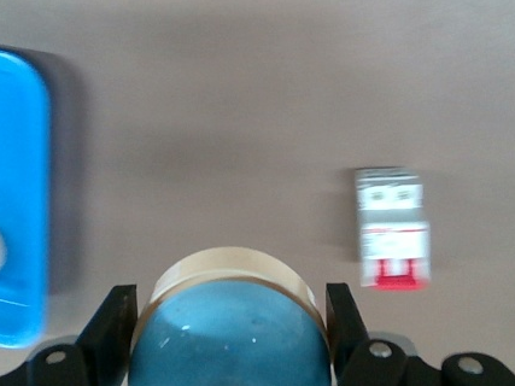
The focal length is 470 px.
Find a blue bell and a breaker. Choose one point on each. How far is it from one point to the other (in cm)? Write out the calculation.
Blue bell: pixel (229, 343), depth ~ 11.7 cm
Breaker: pixel (393, 228), depth ~ 29.2 cm
Offset in the image plane ~ 9.1 cm
Depth offset = 29.2 - 11.7 = 17.5 cm
Straight-line distance = sqrt(offset in the image plane**2 + depth offset**2) = sqrt(9.1**2 + 17.5**2) = 19.7 cm
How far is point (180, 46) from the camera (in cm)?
34.9
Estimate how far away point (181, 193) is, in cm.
37.9
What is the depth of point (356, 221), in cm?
36.2
